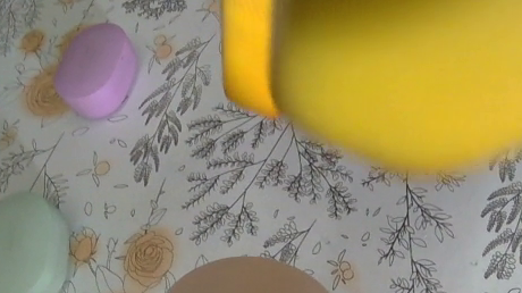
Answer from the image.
> is the lilac pebble near <97, 85> down or up from the pale green pebble near <23, 251> in the photo? one word answer
up
> Is the lilac pebble near <97, 85> narrower than 10 cm or not? Yes or no?
yes
> which way must the lilac pebble near <97, 85> travel sideways to end up centred in the photo?
right
